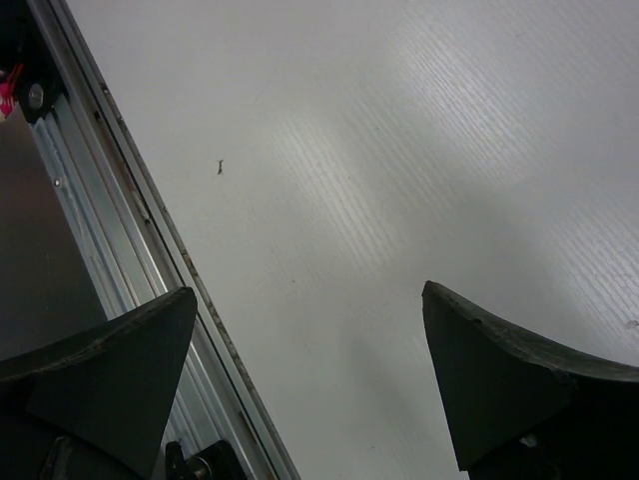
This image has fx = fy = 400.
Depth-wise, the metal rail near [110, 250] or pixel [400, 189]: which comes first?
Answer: pixel [400, 189]
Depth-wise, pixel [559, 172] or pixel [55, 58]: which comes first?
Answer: pixel [559, 172]
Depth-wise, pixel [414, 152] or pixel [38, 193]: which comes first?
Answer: pixel [414, 152]
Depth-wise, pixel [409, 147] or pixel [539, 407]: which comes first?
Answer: pixel [539, 407]
